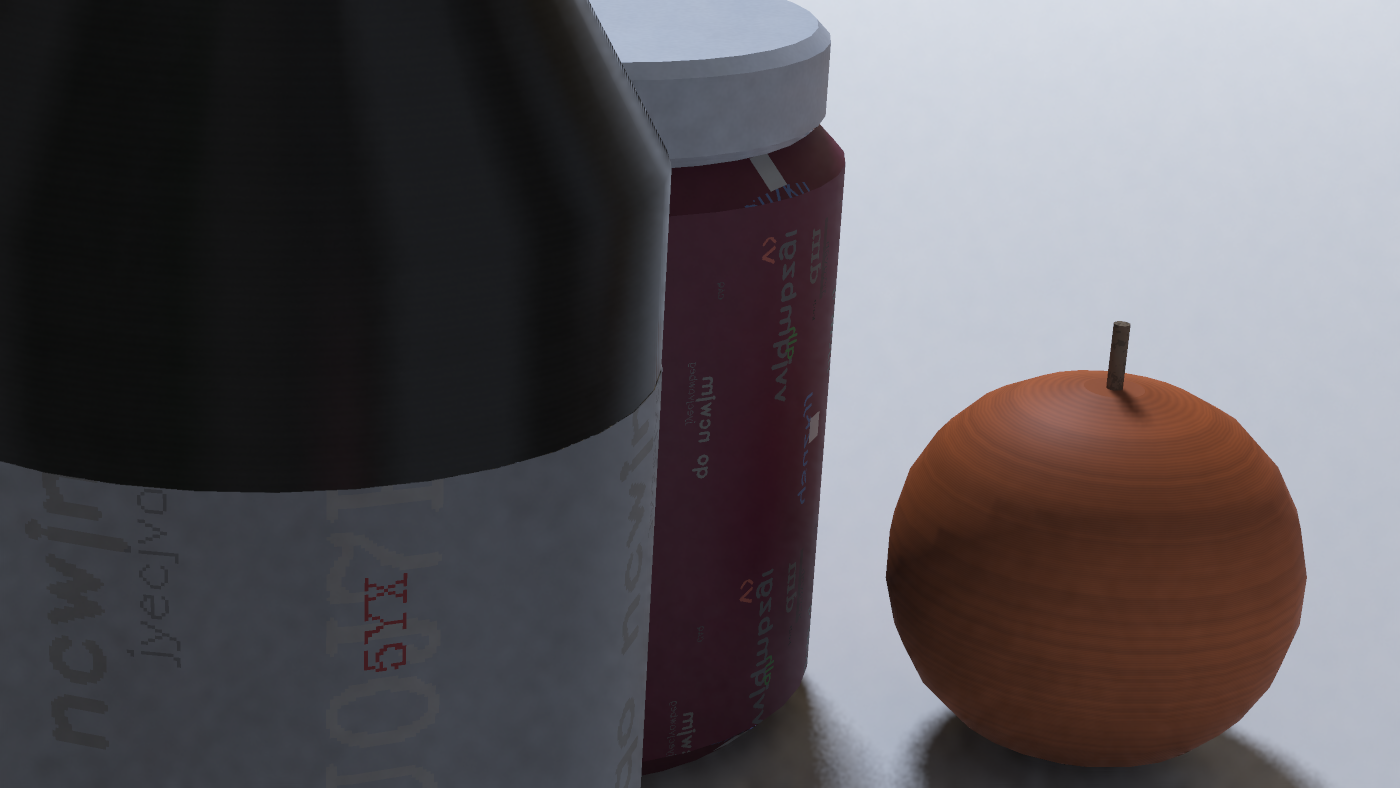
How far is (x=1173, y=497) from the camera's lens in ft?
1.121

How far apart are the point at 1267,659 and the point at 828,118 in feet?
1.491

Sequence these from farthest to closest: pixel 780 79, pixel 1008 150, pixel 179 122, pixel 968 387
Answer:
pixel 1008 150, pixel 968 387, pixel 780 79, pixel 179 122

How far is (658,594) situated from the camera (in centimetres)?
34.3

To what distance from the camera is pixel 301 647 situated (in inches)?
7.11

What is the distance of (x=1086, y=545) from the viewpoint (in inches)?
13.36

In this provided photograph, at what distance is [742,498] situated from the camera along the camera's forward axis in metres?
0.347

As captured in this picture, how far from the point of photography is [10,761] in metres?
0.187

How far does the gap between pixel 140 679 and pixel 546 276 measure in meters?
0.043

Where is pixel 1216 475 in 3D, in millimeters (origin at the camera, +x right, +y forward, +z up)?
(75, 346, -12)

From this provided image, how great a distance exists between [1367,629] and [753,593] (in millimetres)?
131

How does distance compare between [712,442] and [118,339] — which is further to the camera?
[712,442]

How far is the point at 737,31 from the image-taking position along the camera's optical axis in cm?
34.5

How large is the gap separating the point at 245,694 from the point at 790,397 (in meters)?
0.177

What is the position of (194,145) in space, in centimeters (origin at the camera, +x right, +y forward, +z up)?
(-3.6, 17.1, 1.8)

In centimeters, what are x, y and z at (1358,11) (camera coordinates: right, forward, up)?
(28.4, 103.6, 16.5)

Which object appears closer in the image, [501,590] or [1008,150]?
[501,590]

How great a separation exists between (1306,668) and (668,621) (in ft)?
0.412

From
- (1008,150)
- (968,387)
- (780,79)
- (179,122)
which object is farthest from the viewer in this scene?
(1008,150)

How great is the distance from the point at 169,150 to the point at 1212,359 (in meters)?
0.426

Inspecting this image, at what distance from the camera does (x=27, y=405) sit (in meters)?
0.176

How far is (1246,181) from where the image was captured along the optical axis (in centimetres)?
73.4
